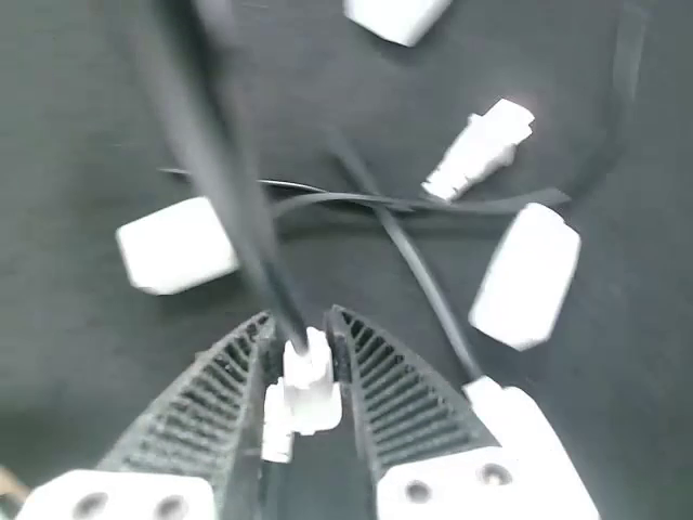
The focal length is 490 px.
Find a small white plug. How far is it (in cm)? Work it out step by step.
Pixel: (484, 146)
Endpoints: (447, 201), (515, 104)
Size in pixels = sqrt((515 - 447)^2 + (201 - 104)^2) = 118 px
True size: about 5.9 cm
Depth = focal length * true size / size in pixels = 490 * 5.9 / 118 = 24.5 cm
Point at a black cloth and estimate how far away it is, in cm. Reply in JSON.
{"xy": [92, 347], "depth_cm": 21.7}
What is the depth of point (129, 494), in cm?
7.3
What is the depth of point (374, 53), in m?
0.25
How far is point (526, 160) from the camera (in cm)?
23.2
